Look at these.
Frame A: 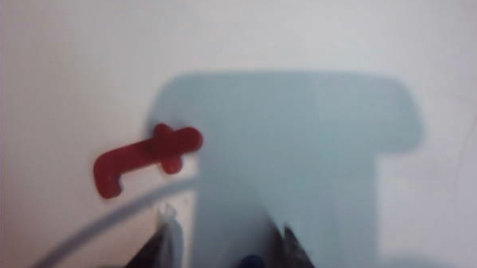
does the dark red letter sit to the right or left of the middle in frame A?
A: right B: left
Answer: B
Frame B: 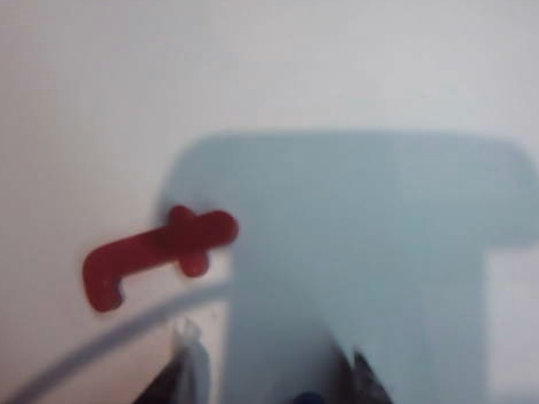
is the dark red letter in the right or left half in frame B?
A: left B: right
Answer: A
